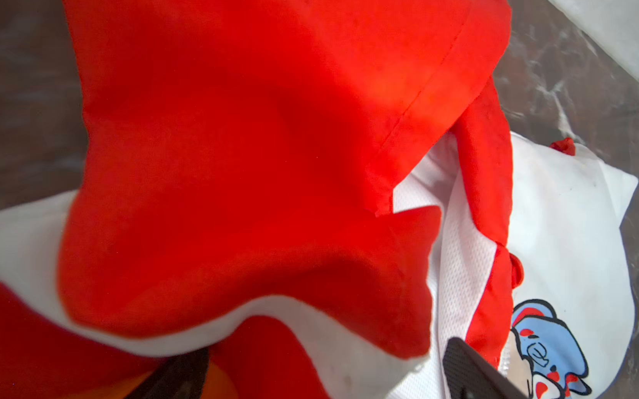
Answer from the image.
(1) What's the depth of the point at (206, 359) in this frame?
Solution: The point at (206, 359) sits about 9.1 cm away.
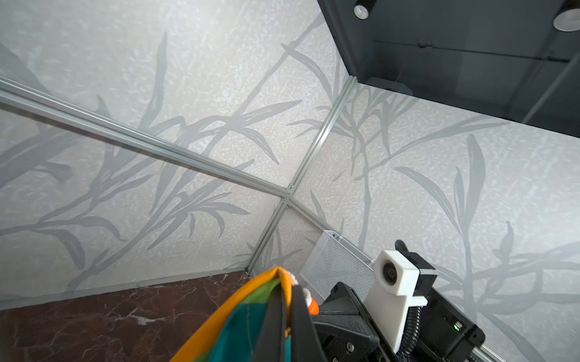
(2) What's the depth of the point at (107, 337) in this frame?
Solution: The point at (107, 337) sits about 43.9 cm away.
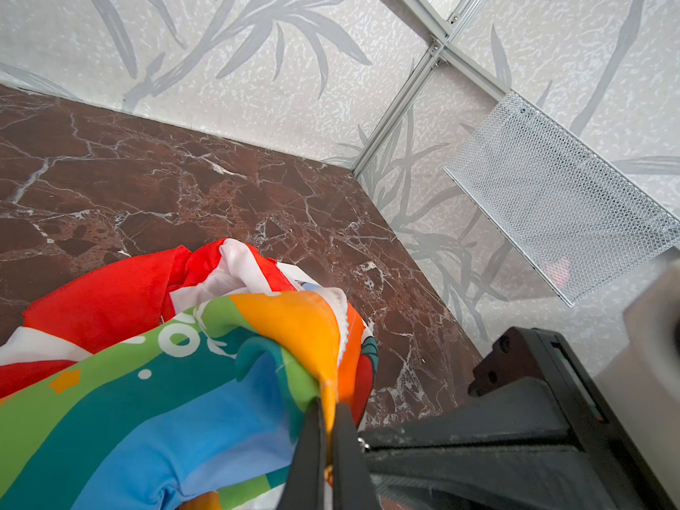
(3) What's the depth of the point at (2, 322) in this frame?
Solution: The point at (2, 322) sits about 23.5 cm away.
